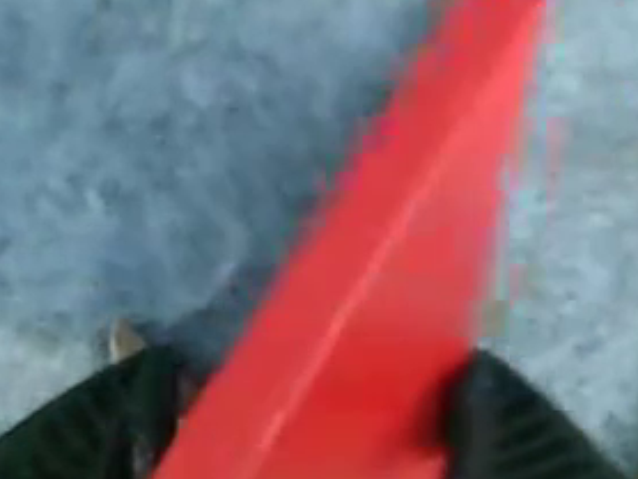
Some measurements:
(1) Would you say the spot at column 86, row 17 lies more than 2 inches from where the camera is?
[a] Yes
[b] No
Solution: a
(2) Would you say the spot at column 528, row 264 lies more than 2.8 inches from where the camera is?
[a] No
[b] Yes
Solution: b
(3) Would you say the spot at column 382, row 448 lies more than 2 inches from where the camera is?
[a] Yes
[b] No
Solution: a
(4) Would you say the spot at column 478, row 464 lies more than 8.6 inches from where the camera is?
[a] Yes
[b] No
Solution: b
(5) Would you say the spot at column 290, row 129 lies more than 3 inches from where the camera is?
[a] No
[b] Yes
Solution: b
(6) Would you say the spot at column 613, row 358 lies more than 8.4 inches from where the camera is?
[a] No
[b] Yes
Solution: a
